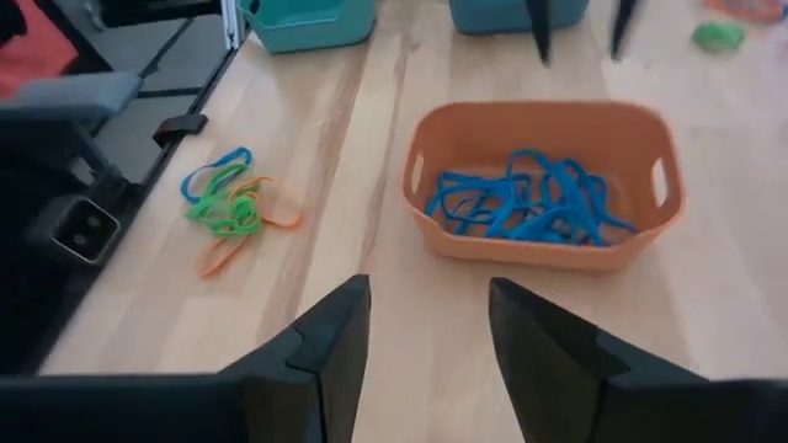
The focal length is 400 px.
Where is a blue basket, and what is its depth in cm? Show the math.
Position in the image: (297, 25)
Endpoints: (251, 26), (372, 26)
Apparent size = 372 − 251 = 121 px
Real size ≈ 13.9 cm
Depth = focal length × real size / apparent size = 400 × 13.9 / 121 = 46.0 cm
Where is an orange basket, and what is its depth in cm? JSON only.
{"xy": [611, 134], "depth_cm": 26.5}
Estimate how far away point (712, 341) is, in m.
0.216
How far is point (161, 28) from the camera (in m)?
2.536
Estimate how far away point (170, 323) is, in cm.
28.6
